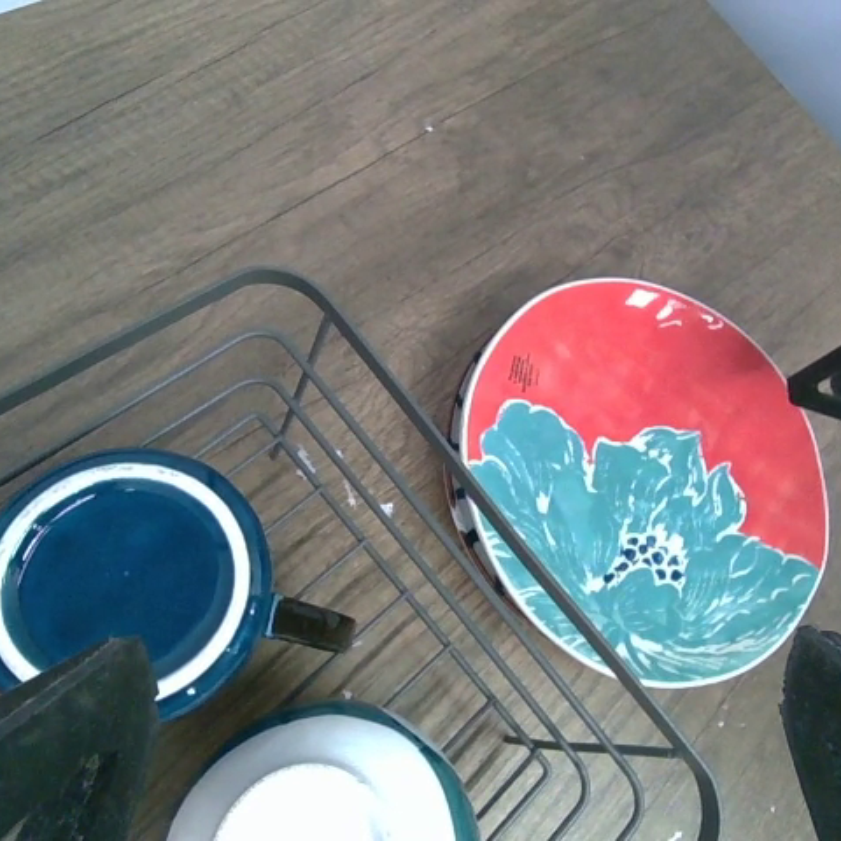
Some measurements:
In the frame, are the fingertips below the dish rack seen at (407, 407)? Yes.
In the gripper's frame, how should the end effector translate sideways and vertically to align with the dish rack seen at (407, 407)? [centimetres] Go 2 centimetres to the left and 2 centimetres down.
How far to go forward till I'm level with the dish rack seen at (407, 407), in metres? Estimated 0.15 metres.
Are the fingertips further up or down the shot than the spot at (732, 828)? In the shot, the fingertips appear further up.
